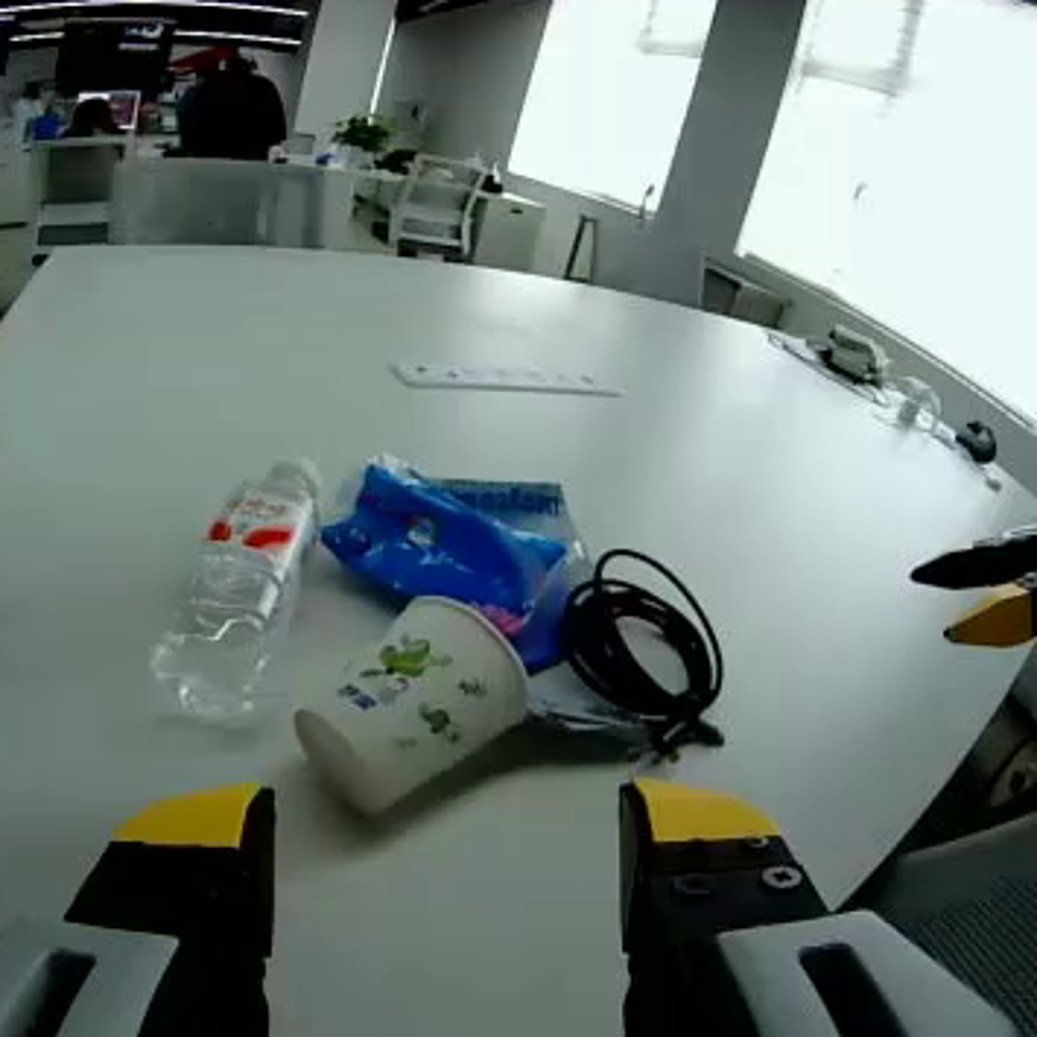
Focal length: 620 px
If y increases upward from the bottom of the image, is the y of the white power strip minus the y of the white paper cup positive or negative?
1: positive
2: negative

1

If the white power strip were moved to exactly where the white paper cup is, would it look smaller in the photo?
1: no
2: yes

1

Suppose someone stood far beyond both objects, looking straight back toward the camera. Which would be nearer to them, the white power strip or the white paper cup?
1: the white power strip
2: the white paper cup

1

